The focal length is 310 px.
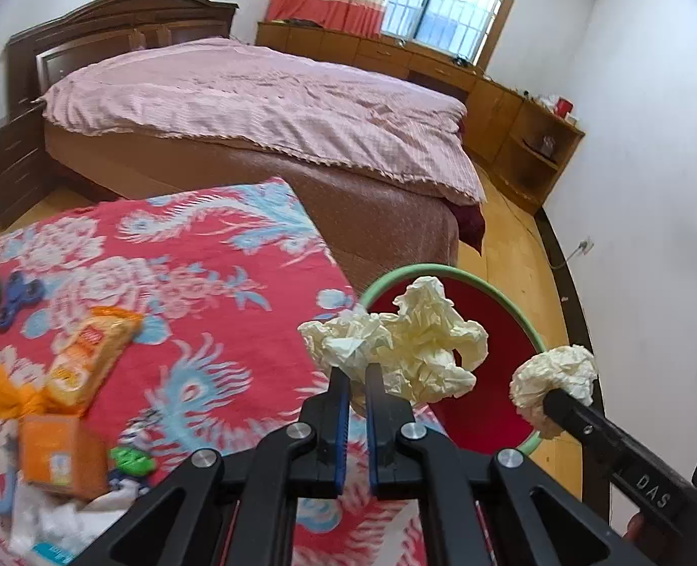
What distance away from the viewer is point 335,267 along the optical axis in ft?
0.99

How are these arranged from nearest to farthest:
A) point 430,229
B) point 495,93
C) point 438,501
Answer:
1. point 438,501
2. point 430,229
3. point 495,93

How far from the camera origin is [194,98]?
0.77m

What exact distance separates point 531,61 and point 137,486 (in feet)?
11.65

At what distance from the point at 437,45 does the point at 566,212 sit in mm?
2305

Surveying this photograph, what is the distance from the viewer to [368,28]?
2.31 meters

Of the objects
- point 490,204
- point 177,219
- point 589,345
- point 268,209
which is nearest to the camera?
point 177,219

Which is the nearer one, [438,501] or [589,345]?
[438,501]

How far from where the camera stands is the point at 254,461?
63 mm

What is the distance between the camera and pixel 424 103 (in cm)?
132.3

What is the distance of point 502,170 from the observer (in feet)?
7.36

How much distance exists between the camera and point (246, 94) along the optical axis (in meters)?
0.91

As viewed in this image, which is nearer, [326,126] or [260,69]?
[326,126]

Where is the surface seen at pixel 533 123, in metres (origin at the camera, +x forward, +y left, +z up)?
(1.908, -1.454, 1.294)

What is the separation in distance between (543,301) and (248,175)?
4.641 ft

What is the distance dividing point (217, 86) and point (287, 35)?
2219 millimetres

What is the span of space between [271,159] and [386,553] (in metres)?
0.75

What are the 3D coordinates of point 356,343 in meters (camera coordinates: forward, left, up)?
(0.129, -0.003, -0.025)

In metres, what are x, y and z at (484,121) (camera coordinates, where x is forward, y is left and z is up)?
(2.277, -1.181, 1.437)

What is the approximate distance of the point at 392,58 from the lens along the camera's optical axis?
2.30 meters

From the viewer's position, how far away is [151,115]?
2.355 ft

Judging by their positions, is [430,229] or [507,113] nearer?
[430,229]

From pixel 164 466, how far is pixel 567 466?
1.15m
